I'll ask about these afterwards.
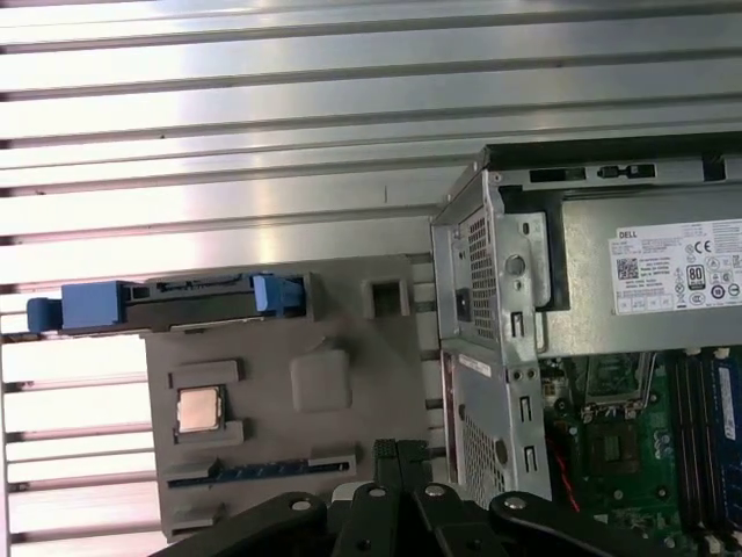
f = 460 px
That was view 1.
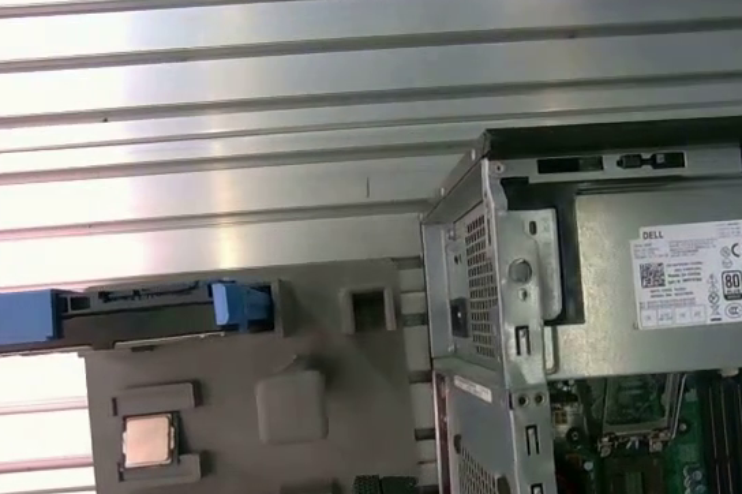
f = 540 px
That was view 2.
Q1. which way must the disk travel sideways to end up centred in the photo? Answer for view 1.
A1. right

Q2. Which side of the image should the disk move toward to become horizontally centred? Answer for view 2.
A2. right

